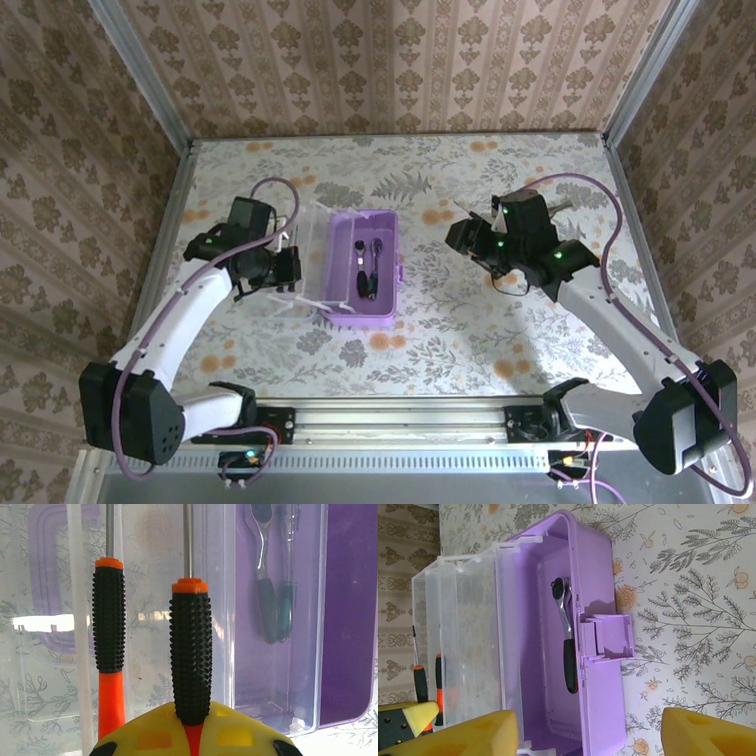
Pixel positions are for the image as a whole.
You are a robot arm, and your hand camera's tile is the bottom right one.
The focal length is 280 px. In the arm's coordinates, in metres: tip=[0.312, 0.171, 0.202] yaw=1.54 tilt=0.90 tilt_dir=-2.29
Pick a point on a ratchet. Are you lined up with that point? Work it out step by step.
Ratchet: pixel (570, 667)
Where the gripper would land if lowered straight down: (746, 670)
Offset right in the image ≈ -0.191 m
Offset up in the image ≈ -0.005 m
Image right, in the arm's axes = (cos(yaw), sin(yaw)) = (cos(1.54), sin(1.54)) = (0.031, 1.000)
Image up, in the arm's axes = (-sin(yaw), cos(yaw)) = (-1.000, 0.031)
Move = offset right · image right + offset up · image up = -0.191 · (0.031, 1.000) + (-0.005) · (-1.000, 0.031) = (-0.001, -0.191) m
New position = tip + move = (0.312, 0.171) + (-0.001, -0.191) = (0.311, -0.020) m
Distance to move = √((-0.001)² + (-0.191)²) = 0.191 m
Lined up (within 0.02 m)? 0.191 ≥ 0.02, so no
